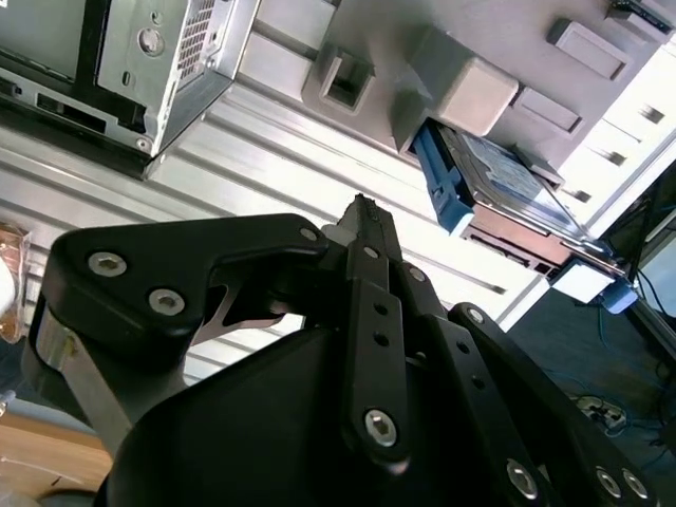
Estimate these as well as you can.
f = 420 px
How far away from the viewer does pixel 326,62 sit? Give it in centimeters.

29.3 centimeters

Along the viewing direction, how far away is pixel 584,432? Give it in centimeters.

9.0 centimeters

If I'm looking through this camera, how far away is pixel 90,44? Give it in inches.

6.0 inches

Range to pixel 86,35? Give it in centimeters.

15.0 centimeters

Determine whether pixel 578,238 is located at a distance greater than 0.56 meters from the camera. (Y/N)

N

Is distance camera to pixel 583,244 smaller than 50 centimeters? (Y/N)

Y

